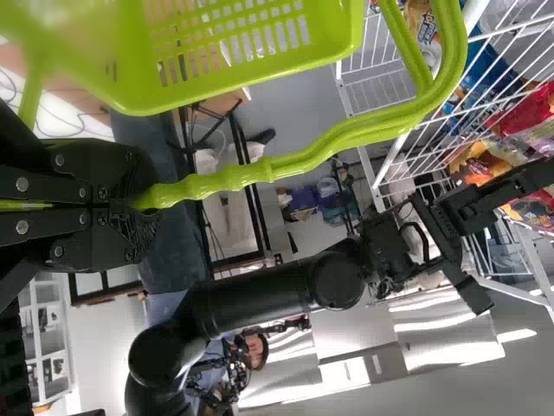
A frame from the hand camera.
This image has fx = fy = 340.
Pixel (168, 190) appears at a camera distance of 7 inches.
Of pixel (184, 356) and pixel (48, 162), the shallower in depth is pixel (48, 162).
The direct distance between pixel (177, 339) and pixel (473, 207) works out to 17 inches.
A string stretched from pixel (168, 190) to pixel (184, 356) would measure 14 inches.
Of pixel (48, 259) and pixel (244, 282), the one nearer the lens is pixel (48, 259).
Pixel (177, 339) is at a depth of 18 inches.
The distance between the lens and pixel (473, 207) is 16 inches.
